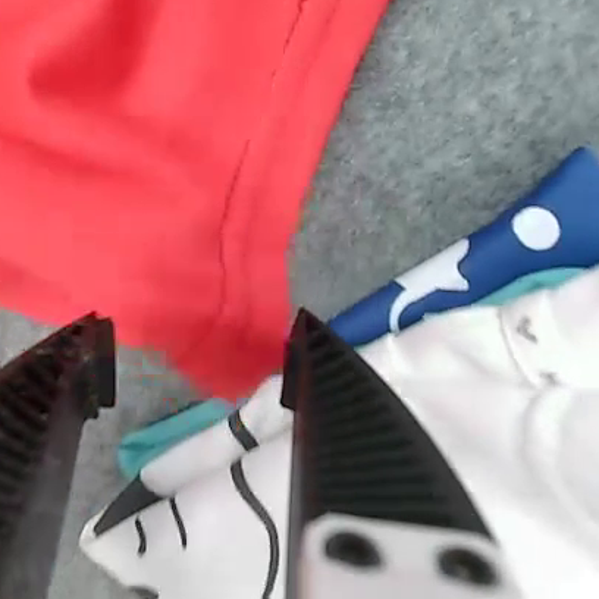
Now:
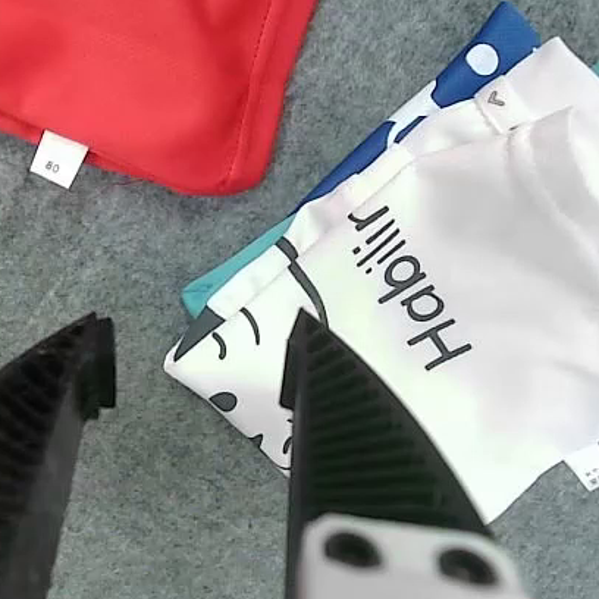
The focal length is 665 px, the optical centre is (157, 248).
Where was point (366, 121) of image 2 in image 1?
[371, 272]
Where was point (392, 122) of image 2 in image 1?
[401, 287]
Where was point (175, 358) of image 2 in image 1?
[95, 532]
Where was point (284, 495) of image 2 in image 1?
out of view
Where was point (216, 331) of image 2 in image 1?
[141, 515]
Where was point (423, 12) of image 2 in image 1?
[466, 146]
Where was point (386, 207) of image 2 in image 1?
hidden
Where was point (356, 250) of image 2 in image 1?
hidden
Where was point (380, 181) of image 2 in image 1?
hidden
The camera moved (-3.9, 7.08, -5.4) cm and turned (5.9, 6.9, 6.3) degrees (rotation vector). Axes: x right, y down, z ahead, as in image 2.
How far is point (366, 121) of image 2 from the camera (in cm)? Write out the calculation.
Same point in image 1: (371, 272)
Lens distortion: small
With the camera's turn undone = (371, 272) rotated by (-5.9, -6.9, -6.3) degrees = (292, 320)
Disparity in y = 320 − 121 = 199 px
Pixels from centre = 320 − 248 = 72 px
Depth = (focal length × move down − pixels from centre × move ahead) ÷ disparity = (665 × 7.08 − 72 × (-5.4)) ÷ 199 = (4708.2 − (-388.8)) ÷ 199 = 5097 ÷ 199 = 25.6 cm
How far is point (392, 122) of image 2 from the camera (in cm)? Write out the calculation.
Same point in image 1: (401, 287)
Lens distortion: small
With the camera's turn undone = (401, 287) rotated by (-5.9, -6.9, -6.3) degrees = (322, 332)
Disparity in y = 332 − 122 = 210 px
Pixels from centre = 332 − 248 = 84 px
Depth = (focal length × move down − pixels from centre × move ahead) ÷ disparity = (665 × 7.08 − 84 × (-5.4)) ÷ 210 = (4708.2 − (-453.6)) ÷ 210 = 5161.8 ÷ 210 = 24.6 cm
